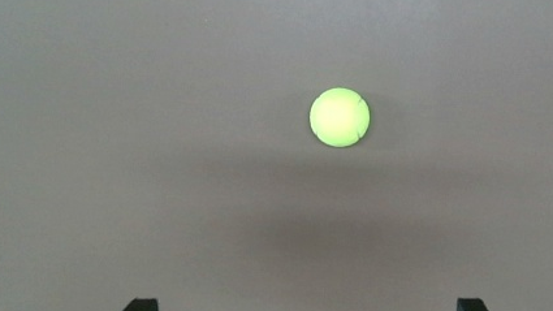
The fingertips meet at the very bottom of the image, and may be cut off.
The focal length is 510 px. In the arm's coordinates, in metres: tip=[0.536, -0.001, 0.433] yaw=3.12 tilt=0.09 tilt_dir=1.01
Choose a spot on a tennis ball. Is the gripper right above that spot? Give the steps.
Tennis ball: at (338, 111)
Where the gripper would land: (348, 114)
Gap right in the picture ≈ -0.011 m
Gap up in the picture ≈ 0.004 m
Picture right, in the arm's axes = (cos(yaw), sin(yaw)) = (cos(3.12), sin(3.12)) = (-1.000, 0.022)
Picture up, in the arm's axes = (-sin(yaw), cos(yaw)) = (-0.022, -1.000)
Move = gap right × picture right + gap up × picture up = -0.011 × (-1.000, 0.022) + 0.004 × (-0.022, -1.000) = (0.011, -0.004) m
Target = tip + move = (0.536, -0.001) + (0.011, -0.004) = (0.547, -0.005) m
Length of the move = √(0.011² + (-0.004)²) = 0.012 m
Lined up (within 0.02 m)? 0.012 < 0.02, so yes
